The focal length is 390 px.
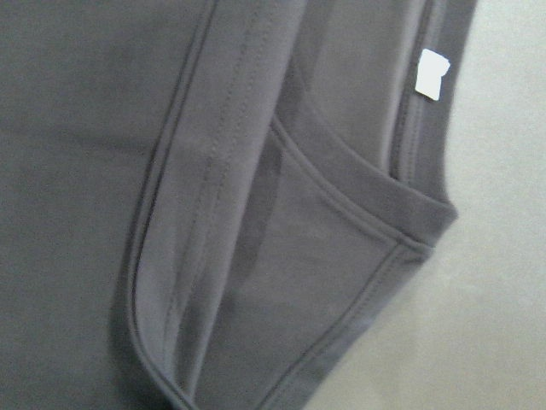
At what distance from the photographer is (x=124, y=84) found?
0.472ft

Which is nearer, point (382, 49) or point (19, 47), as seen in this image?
point (19, 47)

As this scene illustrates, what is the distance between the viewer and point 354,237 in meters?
0.16

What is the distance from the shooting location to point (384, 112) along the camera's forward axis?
0.16m

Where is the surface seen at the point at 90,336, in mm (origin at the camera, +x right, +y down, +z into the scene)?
(-65, 47, 139)

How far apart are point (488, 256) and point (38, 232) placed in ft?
0.59

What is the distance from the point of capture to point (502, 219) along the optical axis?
174mm

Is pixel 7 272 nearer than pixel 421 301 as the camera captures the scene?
Yes

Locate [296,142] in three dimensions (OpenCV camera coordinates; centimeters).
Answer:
(0.9, -2.4, 15.5)

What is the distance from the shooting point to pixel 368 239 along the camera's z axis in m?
0.16

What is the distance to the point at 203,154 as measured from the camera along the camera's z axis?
0.15 m

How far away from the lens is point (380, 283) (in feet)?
0.53

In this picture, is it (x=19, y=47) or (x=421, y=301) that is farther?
(x=421, y=301)

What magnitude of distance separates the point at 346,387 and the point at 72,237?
11.9cm

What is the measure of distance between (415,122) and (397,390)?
111mm

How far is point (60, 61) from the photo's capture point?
0.14 m

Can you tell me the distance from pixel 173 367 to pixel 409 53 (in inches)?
6.15

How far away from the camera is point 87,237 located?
14.0 centimetres

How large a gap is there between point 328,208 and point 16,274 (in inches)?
4.51

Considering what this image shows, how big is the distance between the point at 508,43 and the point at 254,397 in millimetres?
186

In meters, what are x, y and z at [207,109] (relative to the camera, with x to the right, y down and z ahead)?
(-0.025, -0.035, 0.149)
